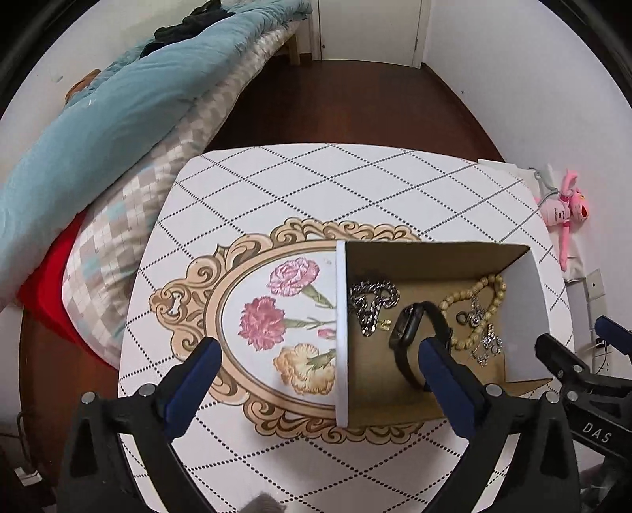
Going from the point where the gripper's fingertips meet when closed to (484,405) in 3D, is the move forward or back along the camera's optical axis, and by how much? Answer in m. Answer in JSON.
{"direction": "back", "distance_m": 0.073}

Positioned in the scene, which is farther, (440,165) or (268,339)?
(440,165)

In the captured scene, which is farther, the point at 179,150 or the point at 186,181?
the point at 179,150

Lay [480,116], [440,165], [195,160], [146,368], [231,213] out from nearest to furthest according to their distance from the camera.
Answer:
[146,368] → [231,213] → [440,165] → [195,160] → [480,116]

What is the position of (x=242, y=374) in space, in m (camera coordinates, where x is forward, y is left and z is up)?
(0.191, 0.066, -0.094)

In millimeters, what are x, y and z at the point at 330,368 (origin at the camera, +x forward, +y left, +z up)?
(192, -10, -85)

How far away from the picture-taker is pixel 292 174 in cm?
28.2

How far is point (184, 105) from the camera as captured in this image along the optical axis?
1.055 ft

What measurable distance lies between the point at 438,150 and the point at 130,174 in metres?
1.168

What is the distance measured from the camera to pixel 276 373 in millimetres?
191

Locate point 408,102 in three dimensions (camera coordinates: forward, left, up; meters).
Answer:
(1.135, -0.542, 1.000)

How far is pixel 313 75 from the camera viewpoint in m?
1.314

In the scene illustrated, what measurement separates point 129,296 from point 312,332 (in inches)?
10.42

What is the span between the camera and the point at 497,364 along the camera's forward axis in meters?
0.178

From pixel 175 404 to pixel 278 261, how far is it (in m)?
0.181

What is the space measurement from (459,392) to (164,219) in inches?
13.23

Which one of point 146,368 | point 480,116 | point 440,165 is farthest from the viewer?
point 480,116

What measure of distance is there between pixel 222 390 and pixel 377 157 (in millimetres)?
321

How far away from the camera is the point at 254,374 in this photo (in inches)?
7.53

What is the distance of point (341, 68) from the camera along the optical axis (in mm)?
1382

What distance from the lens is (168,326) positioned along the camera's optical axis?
209 millimetres

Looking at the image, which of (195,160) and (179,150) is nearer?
(195,160)

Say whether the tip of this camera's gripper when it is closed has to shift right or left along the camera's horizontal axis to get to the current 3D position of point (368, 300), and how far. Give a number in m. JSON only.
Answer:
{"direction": "right", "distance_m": 0.045}

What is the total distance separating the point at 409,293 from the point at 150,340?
10.52 inches

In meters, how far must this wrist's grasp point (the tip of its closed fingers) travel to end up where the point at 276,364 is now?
0.088

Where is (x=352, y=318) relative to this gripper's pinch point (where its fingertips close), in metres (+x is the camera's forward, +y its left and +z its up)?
(0.076, -0.030, -0.009)

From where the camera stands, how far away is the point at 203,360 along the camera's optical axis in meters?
0.090
